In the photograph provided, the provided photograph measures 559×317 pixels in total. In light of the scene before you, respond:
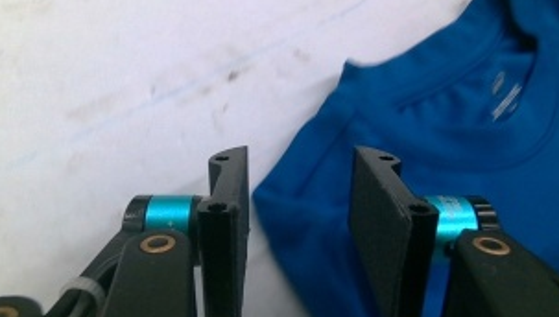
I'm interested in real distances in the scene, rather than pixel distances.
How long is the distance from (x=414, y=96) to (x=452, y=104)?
0.017 metres

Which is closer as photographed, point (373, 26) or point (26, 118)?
point (26, 118)

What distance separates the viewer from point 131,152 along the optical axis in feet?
0.407

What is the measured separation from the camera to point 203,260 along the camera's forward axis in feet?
0.253

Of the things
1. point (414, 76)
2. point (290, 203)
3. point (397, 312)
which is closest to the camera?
point (397, 312)

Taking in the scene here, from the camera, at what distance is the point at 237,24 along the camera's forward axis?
16.7 cm

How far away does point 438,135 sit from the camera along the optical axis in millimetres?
151

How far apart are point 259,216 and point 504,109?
0.396 feet

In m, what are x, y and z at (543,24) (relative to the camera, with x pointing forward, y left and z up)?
(0.206, -0.132, 0.067)

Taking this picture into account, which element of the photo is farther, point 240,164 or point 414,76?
point 414,76

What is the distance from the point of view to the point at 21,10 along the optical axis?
0.145 metres

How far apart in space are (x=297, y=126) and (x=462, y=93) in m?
0.075

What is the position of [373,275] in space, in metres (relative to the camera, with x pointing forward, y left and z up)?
(0.089, -0.021, -0.026)

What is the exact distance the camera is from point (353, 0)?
197 mm

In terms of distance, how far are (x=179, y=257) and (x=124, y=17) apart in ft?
0.396

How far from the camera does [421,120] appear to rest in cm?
15.5

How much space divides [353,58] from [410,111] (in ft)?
0.116

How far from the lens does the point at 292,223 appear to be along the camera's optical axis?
118 mm

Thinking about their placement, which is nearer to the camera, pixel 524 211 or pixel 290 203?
pixel 290 203

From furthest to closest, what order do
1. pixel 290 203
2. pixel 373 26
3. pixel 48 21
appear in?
pixel 373 26 → pixel 48 21 → pixel 290 203

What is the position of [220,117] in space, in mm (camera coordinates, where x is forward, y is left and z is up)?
(140, 21, 14)

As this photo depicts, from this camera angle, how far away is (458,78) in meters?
0.174

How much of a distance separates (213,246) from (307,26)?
0.420ft
